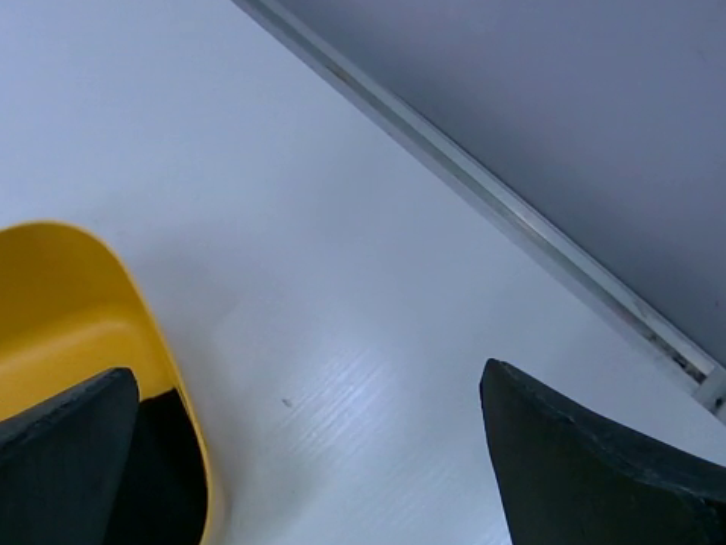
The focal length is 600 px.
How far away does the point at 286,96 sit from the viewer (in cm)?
49.1

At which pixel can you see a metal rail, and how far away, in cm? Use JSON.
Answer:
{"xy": [523, 225], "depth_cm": 46.3}

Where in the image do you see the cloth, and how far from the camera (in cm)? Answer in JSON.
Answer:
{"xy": [151, 498], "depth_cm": 33.7}

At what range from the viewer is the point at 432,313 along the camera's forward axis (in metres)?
0.424

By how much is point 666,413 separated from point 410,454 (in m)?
0.172

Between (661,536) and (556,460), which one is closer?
(661,536)

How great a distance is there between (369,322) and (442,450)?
9.8 cm

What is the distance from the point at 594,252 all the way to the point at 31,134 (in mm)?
451

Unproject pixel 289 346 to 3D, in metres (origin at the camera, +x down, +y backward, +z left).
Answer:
(0.052, -0.411, 0.051)

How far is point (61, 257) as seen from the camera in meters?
0.362

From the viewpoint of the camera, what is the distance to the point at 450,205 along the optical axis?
45.8 centimetres

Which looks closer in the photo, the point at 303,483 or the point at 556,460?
the point at 556,460

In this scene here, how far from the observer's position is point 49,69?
497mm

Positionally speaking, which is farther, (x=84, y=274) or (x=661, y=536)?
(x=84, y=274)

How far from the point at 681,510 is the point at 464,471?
332mm

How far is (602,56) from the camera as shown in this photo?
0.346 m

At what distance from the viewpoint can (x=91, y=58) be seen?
50.1 cm

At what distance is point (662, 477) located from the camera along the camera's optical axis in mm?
81

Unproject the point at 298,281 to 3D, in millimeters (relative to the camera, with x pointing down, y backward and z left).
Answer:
(7, -430, 47)
